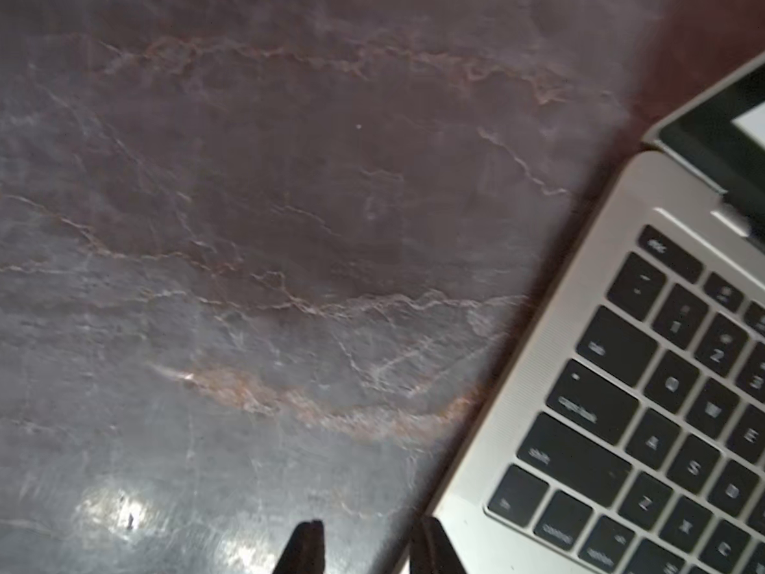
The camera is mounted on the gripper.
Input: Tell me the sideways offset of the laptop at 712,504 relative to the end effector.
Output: right 4.9 inches
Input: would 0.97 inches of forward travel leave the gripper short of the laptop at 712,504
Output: yes
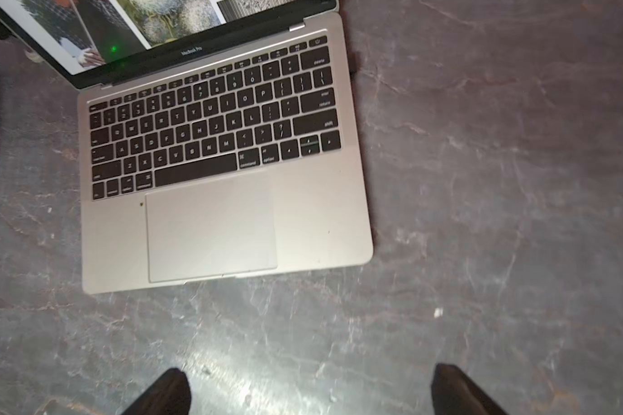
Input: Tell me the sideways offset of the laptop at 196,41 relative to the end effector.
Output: left 4.5 inches
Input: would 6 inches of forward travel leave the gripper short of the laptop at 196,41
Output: yes
